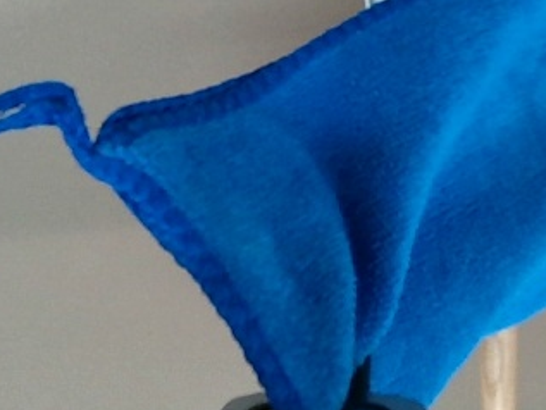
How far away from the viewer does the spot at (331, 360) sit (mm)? 124 mm.
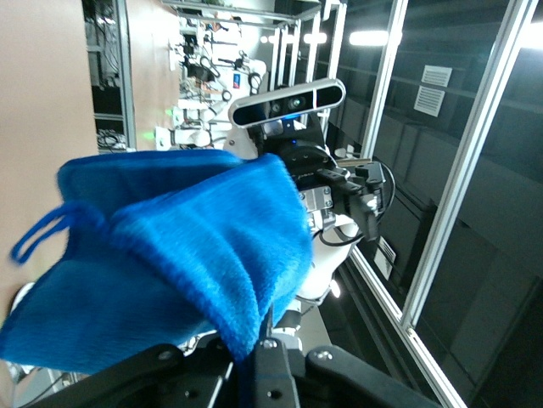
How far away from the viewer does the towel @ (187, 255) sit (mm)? 116 mm.
